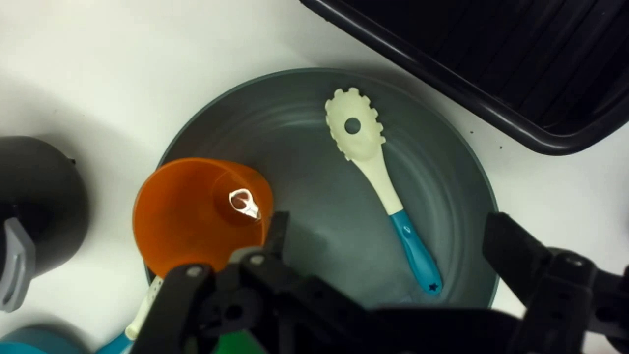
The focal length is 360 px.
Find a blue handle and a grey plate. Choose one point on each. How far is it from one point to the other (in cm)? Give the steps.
Blue handle: at (415, 250), depth ~ 26.2 cm
Grey plate: at (319, 206), depth ~ 27.7 cm
Offset across the image ~ 7.6 cm
Depth offset = 27.7 - 26.2 = 1.5 cm
Distance = sqrt(offset across the image**2 + depth offset**2) = sqrt(7.6**2 + 1.5**2) = 7.7 cm
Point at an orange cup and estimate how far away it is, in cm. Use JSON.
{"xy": [191, 221], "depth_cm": 24.8}
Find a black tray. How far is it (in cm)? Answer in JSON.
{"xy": [442, 83], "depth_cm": 23.2}
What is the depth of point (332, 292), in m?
0.09
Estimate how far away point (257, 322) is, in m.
0.12
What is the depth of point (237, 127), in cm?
26.2
